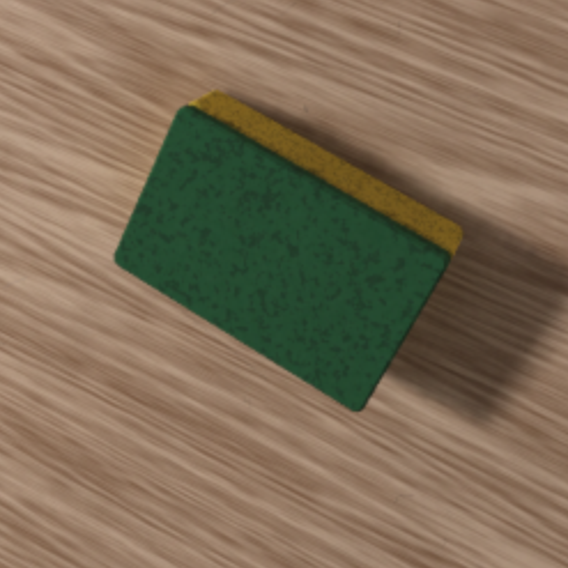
quick check: the sponge seen at <286, 247> or the surface at <201, 334> closer to cam? the sponge seen at <286, 247>
Do you think the surface at <385, 146> or the surface at <8, 325> is closer to the camera? the surface at <385, 146>
If you measured straight from the surface at <385, 146> to the sponge seen at <286, 247> with a ruler, what would you get, in millimetres? Roughly is fine. 45 mm
what is distance of the surface at <398, 530> to the camera
Answer in millimetres. Roughly is fine. 369 mm
